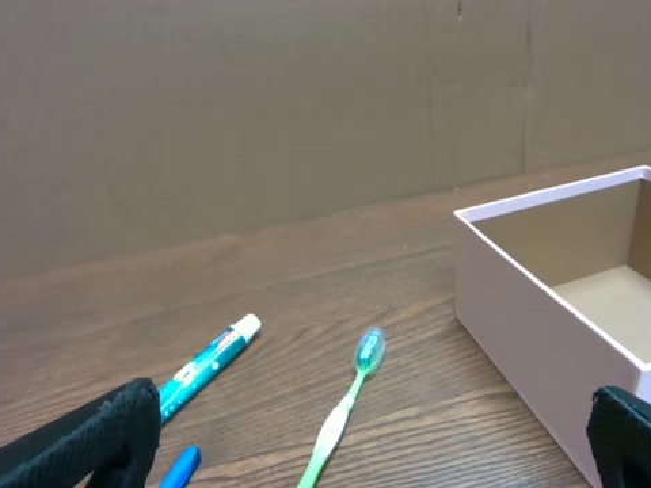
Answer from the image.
**What's the remaining forward stroke to the green toothbrush in inches? Roughly is fine.**
That'd be 8 in.

